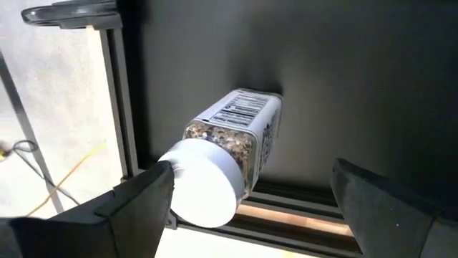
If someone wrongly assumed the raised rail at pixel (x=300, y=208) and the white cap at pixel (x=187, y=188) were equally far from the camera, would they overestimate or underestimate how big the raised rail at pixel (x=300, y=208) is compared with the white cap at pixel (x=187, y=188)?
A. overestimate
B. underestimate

B

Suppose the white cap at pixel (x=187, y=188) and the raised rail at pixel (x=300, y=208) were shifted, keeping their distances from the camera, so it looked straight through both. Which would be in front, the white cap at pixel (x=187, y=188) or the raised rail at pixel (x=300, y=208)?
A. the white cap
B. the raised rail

A

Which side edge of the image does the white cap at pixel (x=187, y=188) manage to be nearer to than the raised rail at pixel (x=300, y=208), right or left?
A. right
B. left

B

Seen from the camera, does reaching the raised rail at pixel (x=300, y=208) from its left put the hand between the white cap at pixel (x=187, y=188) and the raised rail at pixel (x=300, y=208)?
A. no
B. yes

B

